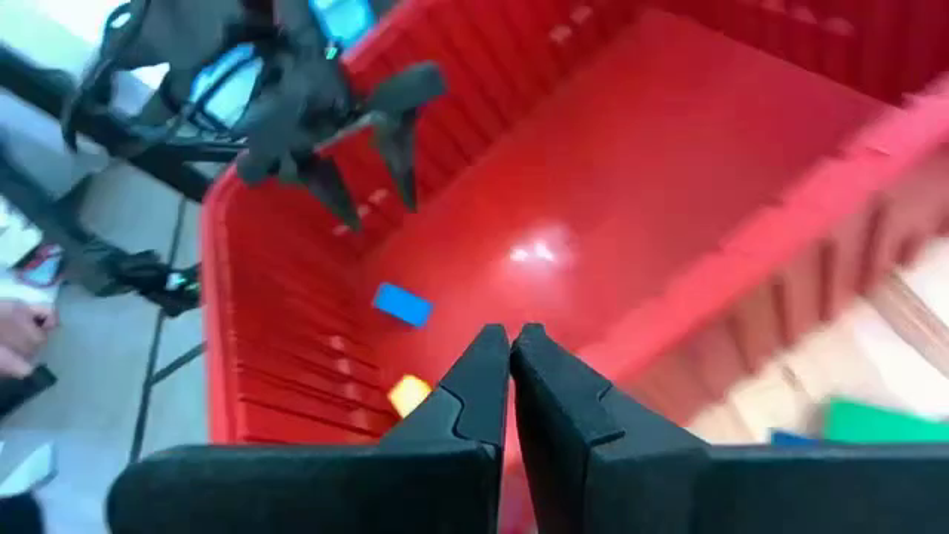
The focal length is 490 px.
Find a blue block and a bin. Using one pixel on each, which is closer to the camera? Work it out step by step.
Blue block: at (393, 301), depth ≈ 55.0 cm
Bin: at (684, 163), depth ≈ 45.9 cm
Comparison: 45.9 < 55.0
Answer: bin
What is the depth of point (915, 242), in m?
0.319
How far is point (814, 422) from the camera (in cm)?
32.8
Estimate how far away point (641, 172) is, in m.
0.481
